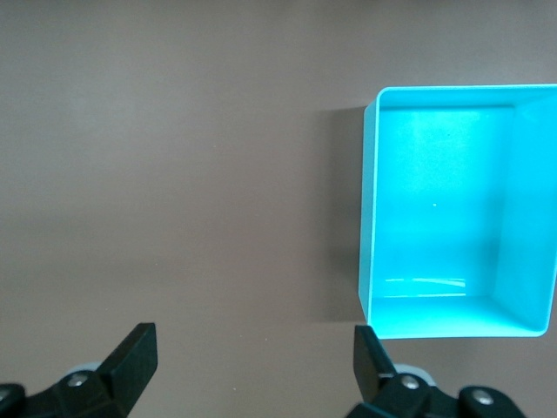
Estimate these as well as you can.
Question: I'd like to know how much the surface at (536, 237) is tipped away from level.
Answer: 87 degrees

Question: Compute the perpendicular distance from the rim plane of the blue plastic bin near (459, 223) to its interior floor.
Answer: 9.7 cm

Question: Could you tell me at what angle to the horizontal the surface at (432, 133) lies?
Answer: 1 degree

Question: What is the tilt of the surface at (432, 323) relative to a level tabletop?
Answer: 88 degrees

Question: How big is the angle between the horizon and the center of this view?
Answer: 79 degrees

